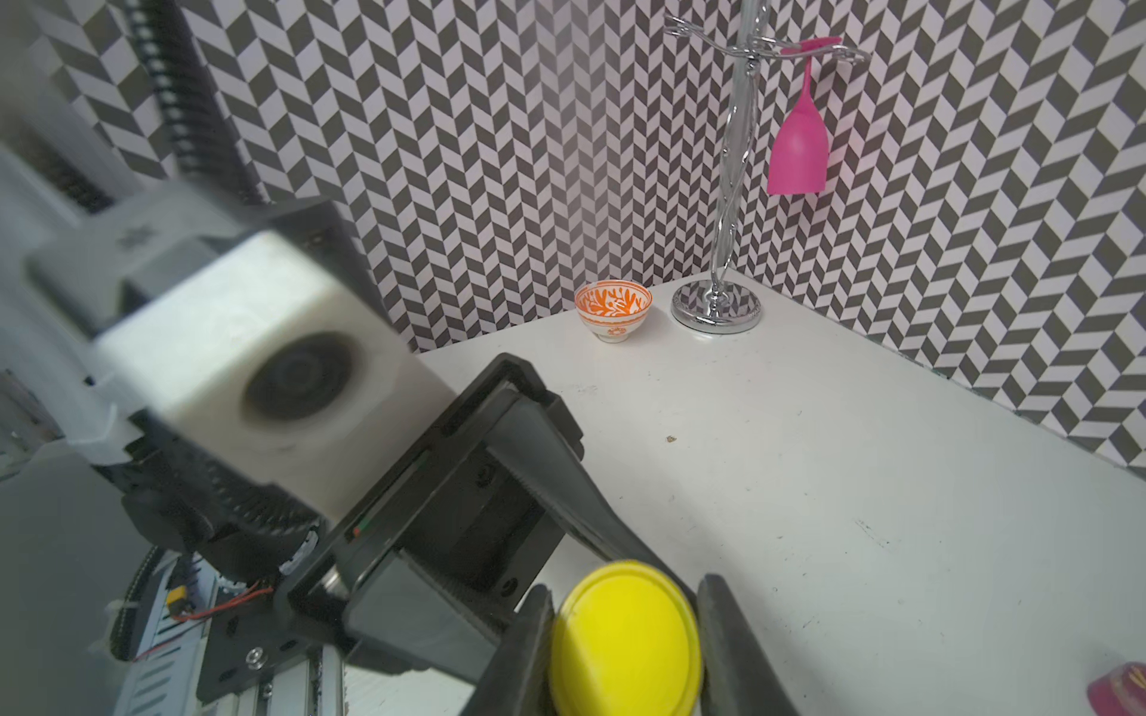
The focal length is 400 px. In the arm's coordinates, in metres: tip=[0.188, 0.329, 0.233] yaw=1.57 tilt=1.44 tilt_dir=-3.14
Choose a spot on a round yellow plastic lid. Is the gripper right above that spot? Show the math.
Round yellow plastic lid: at (622, 639)
Where the gripper would land: (608, 602)
Offset right in the picture ≈ 0.003 m
Offset up in the picture ≈ -0.010 m
Picture right, in the arm's axes = (cos(yaw), sin(yaw)) = (cos(1.57), sin(1.57)) = (0.001, 1.000)
Picture up, in the arm's axes = (-sin(yaw), cos(yaw)) = (-1.000, 0.001)
Move = offset right * picture right + offset up * picture up = 0.003 * (0.001, 1.000) + (-0.010) * (-1.000, 0.001) = (0.010, 0.003) m
New position = tip + move = (0.188, 0.329) + (0.010, 0.003) = (0.198, 0.332) m
Length of the move = sqrt(0.010^2 + 0.003^2) = 0.010 m
Lined up (within 0.02 m)? 0.010 < 0.02, so yes
